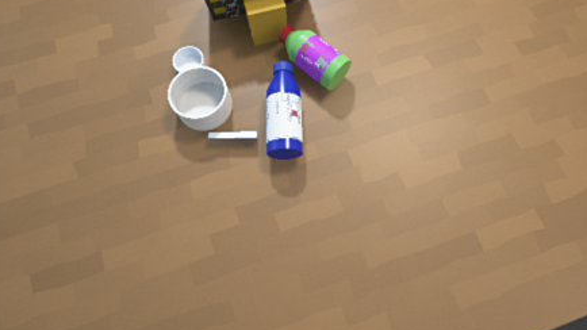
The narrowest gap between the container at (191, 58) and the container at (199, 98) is 0.9 cm.
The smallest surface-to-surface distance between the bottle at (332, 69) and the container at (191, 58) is 12.1 cm.
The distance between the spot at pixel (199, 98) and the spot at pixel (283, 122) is 15.4 cm.
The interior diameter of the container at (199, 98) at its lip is 7.8 cm.
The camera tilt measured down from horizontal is 73 deg.
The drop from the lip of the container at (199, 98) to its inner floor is 4.3 cm.
